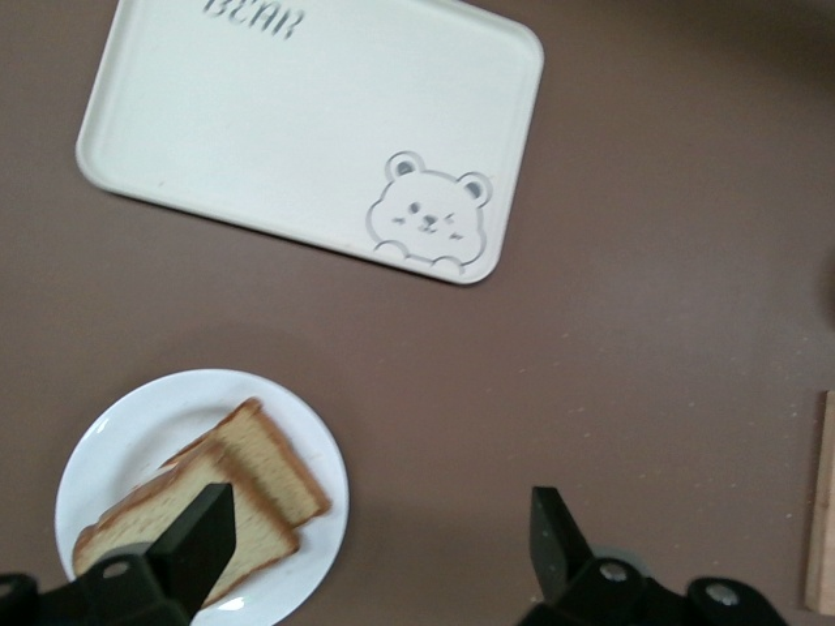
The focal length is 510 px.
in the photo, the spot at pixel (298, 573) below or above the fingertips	below
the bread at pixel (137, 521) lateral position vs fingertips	left: 19.4 cm
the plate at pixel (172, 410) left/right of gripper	left
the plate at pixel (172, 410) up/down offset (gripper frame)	down: 4.9 cm
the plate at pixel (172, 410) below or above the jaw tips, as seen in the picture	above
